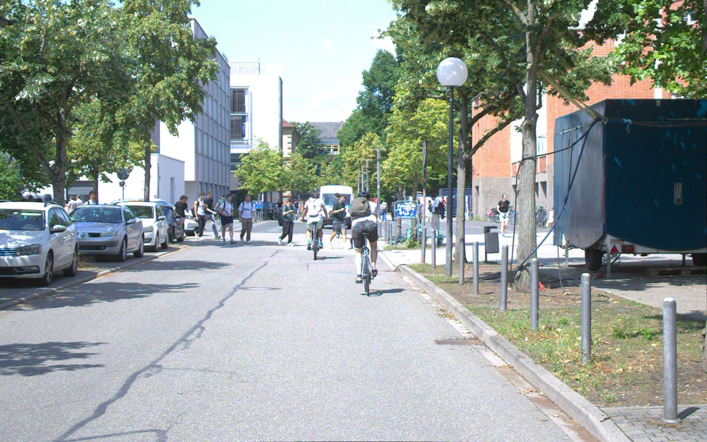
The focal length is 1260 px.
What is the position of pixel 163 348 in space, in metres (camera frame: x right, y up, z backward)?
(-1.95, -1.36, -13.10)

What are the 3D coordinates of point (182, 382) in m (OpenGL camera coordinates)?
(-1.41, -1.38, -10.57)

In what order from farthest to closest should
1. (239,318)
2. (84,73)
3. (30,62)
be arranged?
1. (84,73)
2. (30,62)
3. (239,318)

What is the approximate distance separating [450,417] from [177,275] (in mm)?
17515

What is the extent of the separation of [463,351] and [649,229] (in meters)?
9.05

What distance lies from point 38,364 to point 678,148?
12.8 m

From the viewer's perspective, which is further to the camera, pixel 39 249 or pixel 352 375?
pixel 39 249

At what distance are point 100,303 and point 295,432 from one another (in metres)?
11.3

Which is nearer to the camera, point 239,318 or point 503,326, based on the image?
point 503,326

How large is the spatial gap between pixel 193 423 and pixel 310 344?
199 inches

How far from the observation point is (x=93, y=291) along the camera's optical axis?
69.8 feet

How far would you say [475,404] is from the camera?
9.55m

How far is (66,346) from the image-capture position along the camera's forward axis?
13.3 m

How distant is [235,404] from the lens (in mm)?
9395

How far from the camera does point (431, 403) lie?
376 inches

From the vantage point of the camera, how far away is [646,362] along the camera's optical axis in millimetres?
10686

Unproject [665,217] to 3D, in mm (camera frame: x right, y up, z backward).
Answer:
(5271, -7, -21135)

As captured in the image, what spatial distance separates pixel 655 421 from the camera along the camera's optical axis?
8.22 metres

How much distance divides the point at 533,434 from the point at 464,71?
14.6 m

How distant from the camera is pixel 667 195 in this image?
2115cm

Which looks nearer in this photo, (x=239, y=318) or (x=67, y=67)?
(x=239, y=318)

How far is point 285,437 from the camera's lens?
808 centimetres

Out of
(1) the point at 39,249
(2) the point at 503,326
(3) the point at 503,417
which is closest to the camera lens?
(3) the point at 503,417
